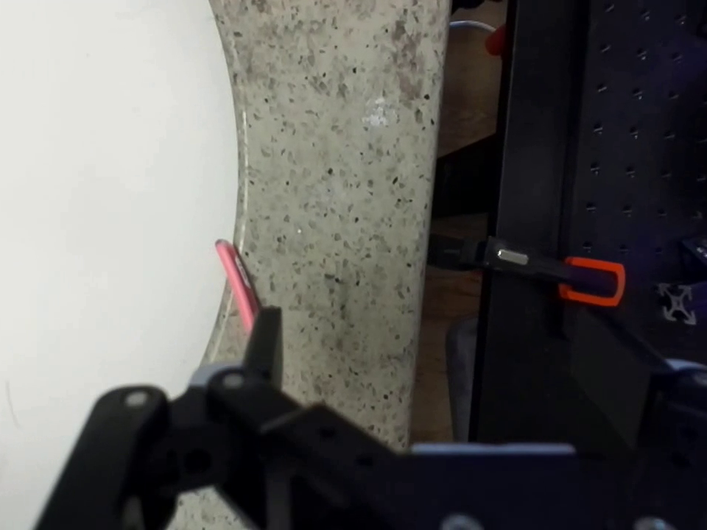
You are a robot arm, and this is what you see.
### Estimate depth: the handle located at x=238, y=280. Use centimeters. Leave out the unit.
25.6

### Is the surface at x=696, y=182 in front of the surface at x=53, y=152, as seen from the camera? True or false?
false

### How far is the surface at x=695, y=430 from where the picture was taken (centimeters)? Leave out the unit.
9.6

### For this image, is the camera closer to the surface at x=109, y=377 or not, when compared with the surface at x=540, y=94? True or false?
true

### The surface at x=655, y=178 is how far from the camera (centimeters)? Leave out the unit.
36.8

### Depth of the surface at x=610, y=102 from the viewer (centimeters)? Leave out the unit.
35.9

